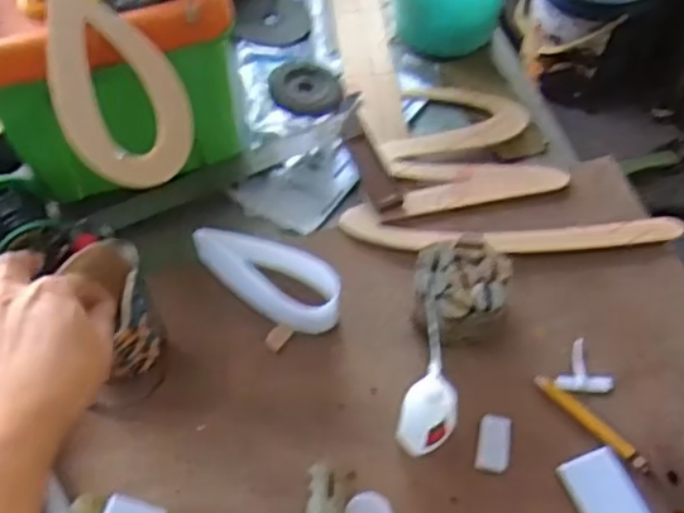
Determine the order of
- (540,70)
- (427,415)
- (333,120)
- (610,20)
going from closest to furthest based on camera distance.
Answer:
(427,415) → (333,120) → (610,20) → (540,70)

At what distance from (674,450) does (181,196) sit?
1.483 feet

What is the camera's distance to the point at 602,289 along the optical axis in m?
0.648

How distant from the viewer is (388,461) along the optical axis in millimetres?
571

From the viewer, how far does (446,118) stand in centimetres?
77.4

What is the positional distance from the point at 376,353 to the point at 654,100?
116.4cm

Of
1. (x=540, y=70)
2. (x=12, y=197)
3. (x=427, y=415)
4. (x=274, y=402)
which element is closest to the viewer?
(x=427, y=415)

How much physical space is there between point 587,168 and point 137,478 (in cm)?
45.8

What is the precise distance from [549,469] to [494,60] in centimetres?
42.7

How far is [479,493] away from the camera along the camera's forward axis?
0.555 metres

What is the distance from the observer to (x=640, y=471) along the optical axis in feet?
1.830

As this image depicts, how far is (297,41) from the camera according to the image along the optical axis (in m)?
0.834

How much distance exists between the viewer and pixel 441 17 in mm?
761

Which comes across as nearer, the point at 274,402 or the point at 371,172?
the point at 274,402

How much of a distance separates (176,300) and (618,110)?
1210mm

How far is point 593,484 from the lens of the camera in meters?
0.555

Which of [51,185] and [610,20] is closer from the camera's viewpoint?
[51,185]

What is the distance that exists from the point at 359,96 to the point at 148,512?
1.449 ft

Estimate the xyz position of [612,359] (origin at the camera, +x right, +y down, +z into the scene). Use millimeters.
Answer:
(208, 80, 617)

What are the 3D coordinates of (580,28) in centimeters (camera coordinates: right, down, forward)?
(42.4, -40.6, 142.7)

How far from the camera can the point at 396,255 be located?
2.176ft

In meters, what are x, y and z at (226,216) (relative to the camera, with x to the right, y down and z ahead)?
(-0.104, -0.036, 0.709)
